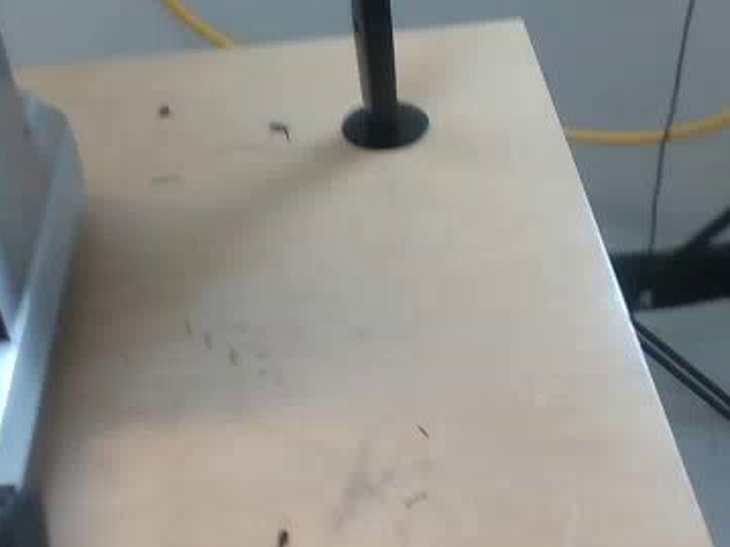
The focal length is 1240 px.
Prompt: I need to know which of pixel (720, 53) and the wooden table at pixel (381, 367) is farther from the camera.
Response: pixel (720, 53)

Prompt: From this vantage point, how far off is the black post at pixel (377, 1)?
Response: 651 mm

Prompt: Need depth of pixel (277, 297) from the camera.
Response: 603 mm

Prompt: So which is further, pixel (470, 454) or pixel (175, 285)?
Response: pixel (175, 285)

